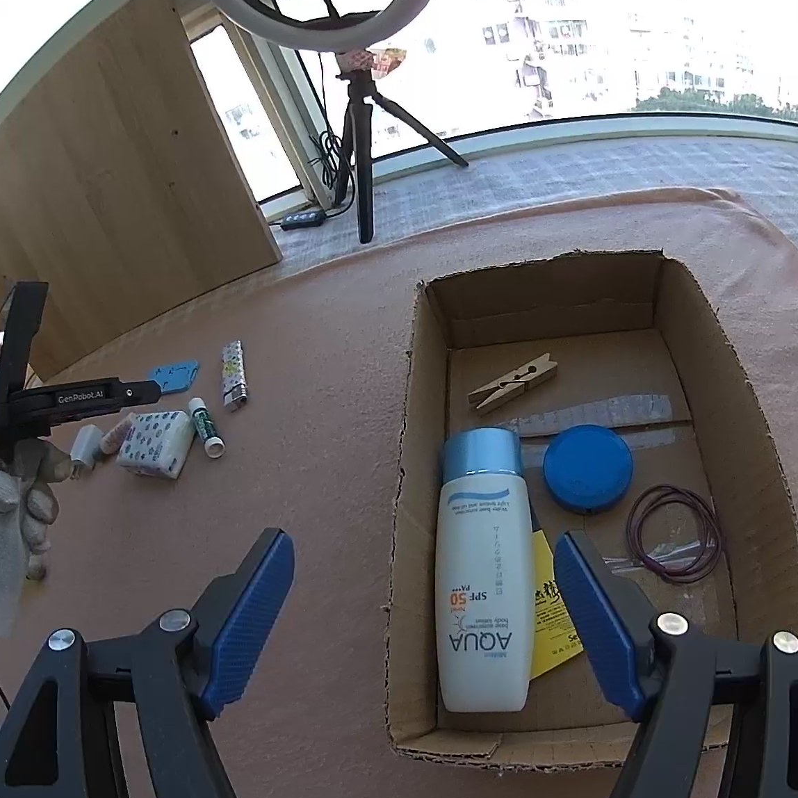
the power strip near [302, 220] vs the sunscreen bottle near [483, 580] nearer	The sunscreen bottle
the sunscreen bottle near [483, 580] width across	4.6 centimetres
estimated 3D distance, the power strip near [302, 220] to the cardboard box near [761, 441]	53.9 centimetres
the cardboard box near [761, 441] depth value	15.1 centimetres
